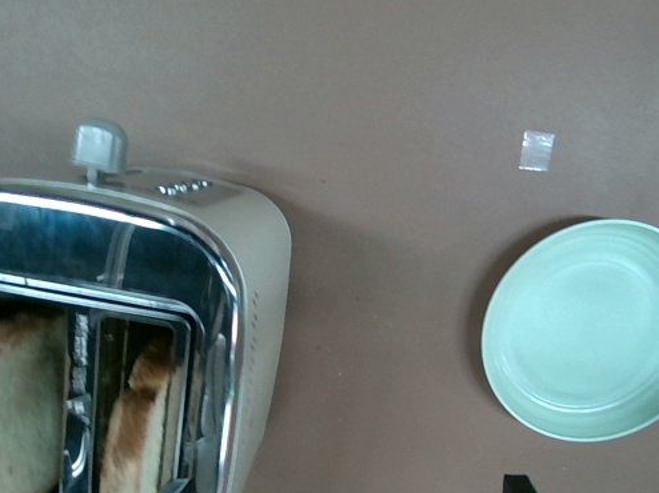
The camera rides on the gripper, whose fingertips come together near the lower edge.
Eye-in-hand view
How far ahead of the fingertips, in the direction they point, is the toaster? -> ~8.0 cm
What's the planar correction from the current tool axis to the toaster? -> Left 10.2 cm, up 7.4 cm
What is the separation between the fingertips and the green plate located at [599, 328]? -> ~34.7 cm
In 3D, how far are the fingertips from the bread slice located at [10, 373]? -> ~18.6 cm
